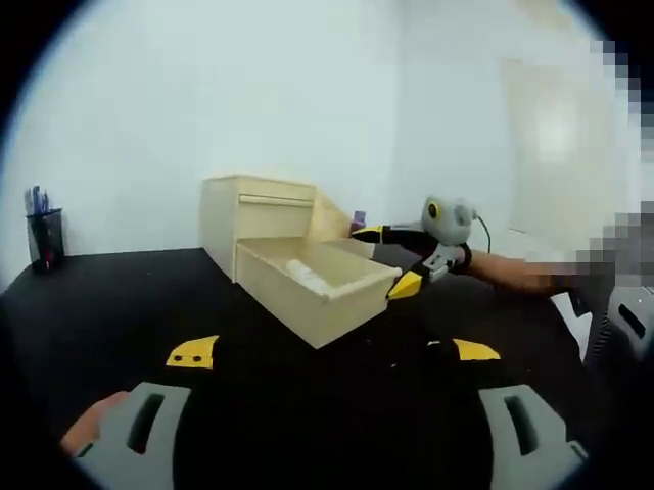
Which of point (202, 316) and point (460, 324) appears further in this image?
point (460, 324)

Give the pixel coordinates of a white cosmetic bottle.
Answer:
[305, 273]

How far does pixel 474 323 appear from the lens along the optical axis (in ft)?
0.763

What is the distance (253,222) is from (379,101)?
0.753m

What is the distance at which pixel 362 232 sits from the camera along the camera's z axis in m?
0.364

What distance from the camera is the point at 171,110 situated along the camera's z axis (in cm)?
27.7

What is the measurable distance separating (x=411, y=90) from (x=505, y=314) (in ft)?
3.114

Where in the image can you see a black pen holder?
(44,242)

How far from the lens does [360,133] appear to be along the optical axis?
0.679m

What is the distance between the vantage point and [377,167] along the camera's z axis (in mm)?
797

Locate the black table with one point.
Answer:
[112,306]

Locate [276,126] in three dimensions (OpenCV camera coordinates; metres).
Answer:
(-0.135, -0.294, 0.464)

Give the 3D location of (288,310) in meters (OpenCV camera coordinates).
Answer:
(-0.040, 0.061, 0.193)

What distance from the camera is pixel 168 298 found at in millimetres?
195

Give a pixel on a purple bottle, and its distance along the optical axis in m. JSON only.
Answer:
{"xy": [359, 218], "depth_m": 0.499}

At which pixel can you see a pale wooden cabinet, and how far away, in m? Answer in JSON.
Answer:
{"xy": [254, 216], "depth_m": 0.279}

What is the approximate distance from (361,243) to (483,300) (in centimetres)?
28.4

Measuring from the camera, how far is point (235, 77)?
0.343 meters

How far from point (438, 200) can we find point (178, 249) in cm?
49.6

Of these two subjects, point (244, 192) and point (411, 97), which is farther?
point (411, 97)

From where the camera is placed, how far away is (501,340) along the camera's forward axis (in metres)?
0.184
